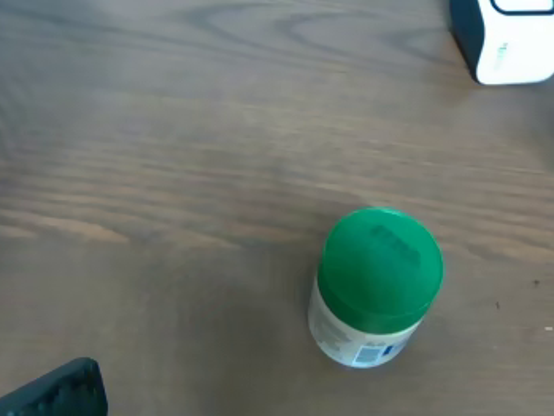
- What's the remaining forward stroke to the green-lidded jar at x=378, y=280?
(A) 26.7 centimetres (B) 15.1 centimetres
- B
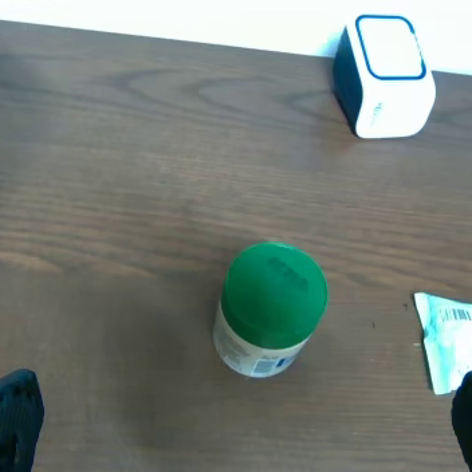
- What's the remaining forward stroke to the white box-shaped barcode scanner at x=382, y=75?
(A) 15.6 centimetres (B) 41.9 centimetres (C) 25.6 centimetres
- B
